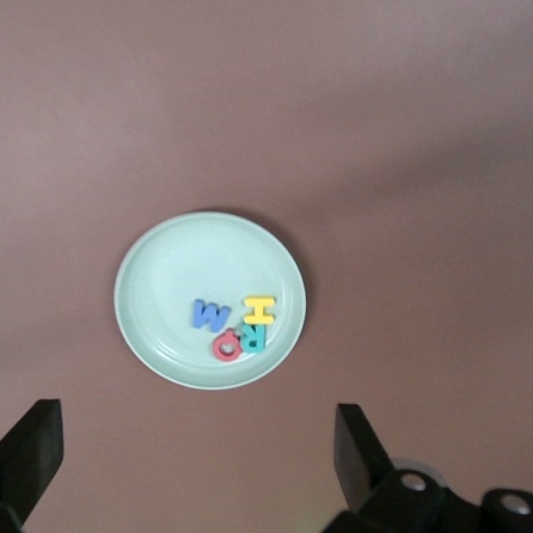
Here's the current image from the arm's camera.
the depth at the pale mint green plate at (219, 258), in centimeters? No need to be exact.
50 centimeters
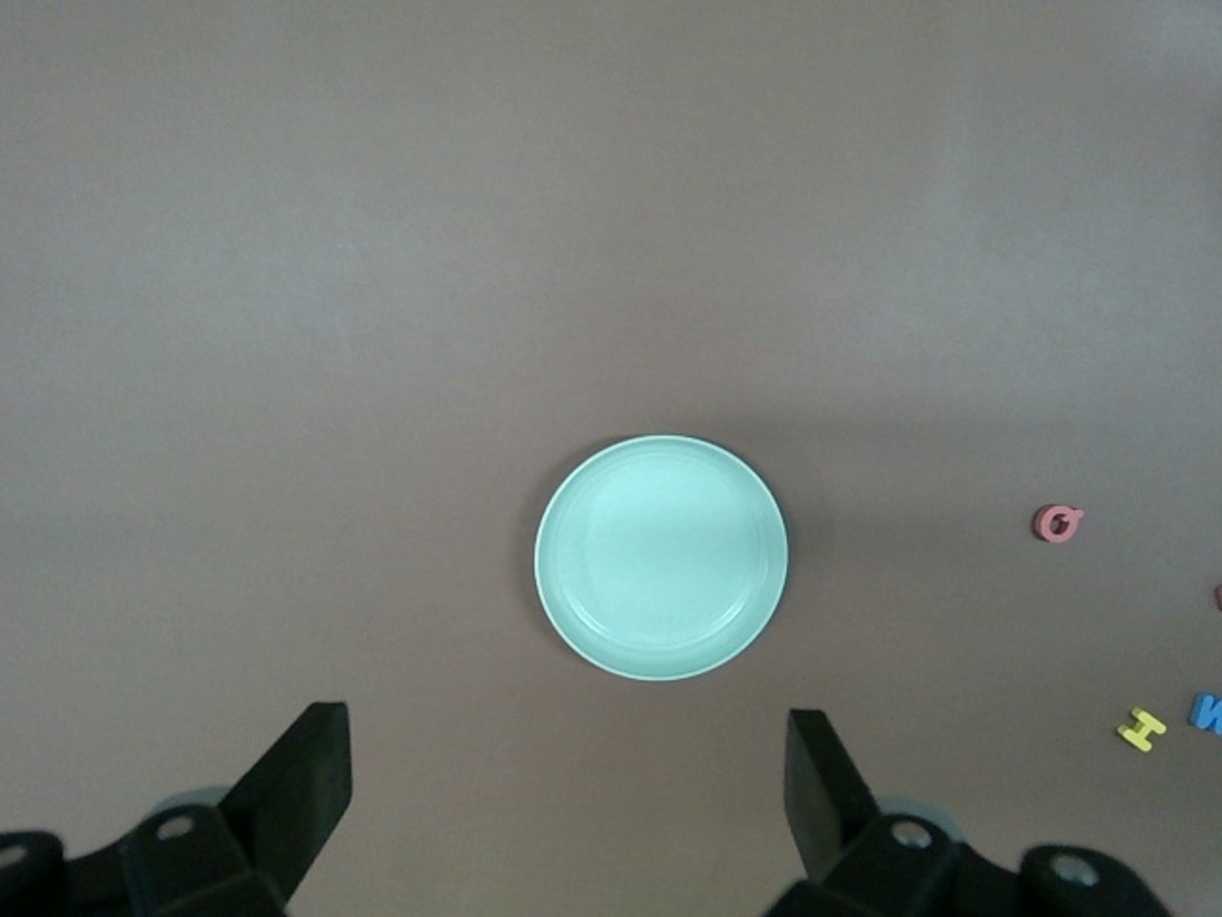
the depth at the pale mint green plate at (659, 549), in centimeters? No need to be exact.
60 centimeters
